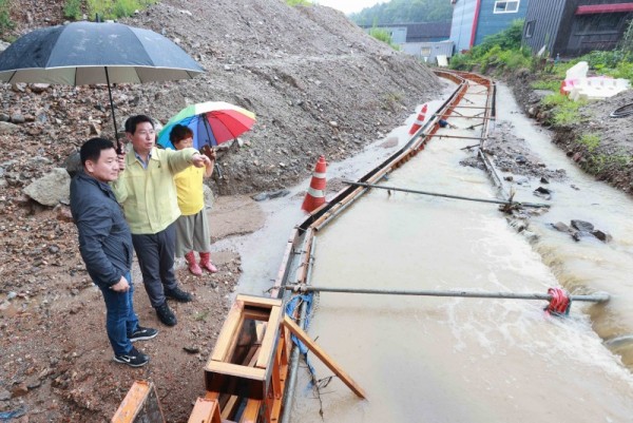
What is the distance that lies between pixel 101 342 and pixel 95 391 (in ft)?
1.71

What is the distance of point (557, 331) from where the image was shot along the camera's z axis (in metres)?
3.99

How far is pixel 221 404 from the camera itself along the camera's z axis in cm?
210

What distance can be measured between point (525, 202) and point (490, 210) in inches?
34.6

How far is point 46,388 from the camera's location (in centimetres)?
276

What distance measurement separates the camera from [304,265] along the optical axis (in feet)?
14.8

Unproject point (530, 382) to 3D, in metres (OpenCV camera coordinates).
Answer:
(2.00, 1.60, 3.40)

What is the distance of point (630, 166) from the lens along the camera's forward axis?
787 cm

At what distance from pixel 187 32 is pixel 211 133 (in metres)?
7.33

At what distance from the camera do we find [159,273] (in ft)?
11.5

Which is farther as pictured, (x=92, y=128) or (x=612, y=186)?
(x=612, y=186)

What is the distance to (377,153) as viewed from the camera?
9.72 m

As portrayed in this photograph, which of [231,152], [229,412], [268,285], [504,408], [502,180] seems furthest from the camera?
[502,180]

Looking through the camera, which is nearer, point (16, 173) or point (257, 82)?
point (16, 173)

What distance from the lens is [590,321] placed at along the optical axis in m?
4.12

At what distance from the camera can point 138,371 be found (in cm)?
292

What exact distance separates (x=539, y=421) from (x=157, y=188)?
3760mm

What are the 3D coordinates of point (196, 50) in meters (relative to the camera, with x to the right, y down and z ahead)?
(-3.07, -4.14, 9.30)

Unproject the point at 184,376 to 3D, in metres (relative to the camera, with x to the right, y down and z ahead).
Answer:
(-1.09, 1.35, 2.98)

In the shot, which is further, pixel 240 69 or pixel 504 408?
pixel 240 69

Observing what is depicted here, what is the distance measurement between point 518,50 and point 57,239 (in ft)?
107

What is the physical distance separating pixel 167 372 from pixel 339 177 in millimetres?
5512

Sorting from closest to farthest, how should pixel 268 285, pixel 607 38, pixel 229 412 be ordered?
pixel 229 412 < pixel 268 285 < pixel 607 38
